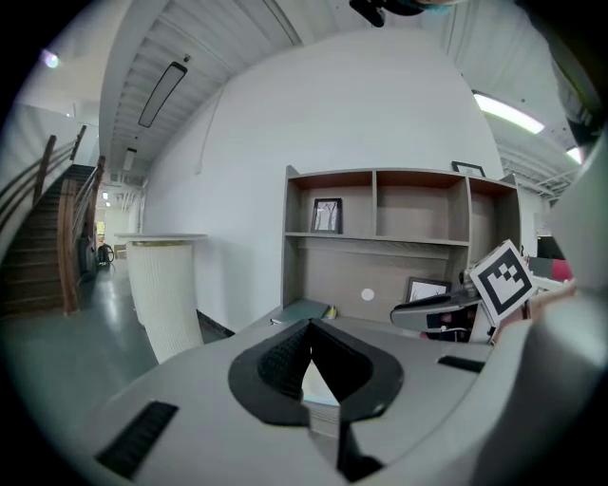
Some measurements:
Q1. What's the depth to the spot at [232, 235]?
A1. Somewhere near 32.5 inches.

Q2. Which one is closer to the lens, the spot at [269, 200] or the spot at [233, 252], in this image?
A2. I'd say the spot at [269, 200].

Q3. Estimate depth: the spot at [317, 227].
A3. Estimated at 22.2 inches.

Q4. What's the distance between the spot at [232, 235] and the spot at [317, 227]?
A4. They're about 22.3 inches apart.

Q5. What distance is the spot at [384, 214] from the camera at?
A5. About 19.5 inches from the camera.

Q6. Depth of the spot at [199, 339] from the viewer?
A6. Depth: 22.0 inches.

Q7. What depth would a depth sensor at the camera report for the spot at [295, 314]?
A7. I'd estimate 19.5 inches.

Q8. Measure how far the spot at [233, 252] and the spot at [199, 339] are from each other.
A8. Just about 20.6 inches.

